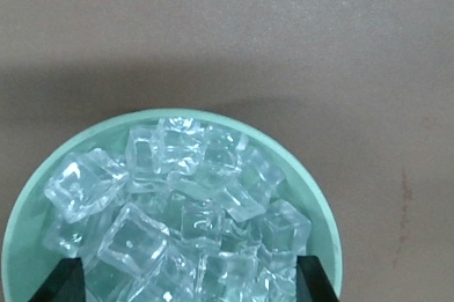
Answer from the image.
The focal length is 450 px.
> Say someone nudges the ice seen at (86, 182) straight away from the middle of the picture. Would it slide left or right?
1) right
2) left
2)
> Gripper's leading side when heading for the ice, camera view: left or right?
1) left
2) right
1)
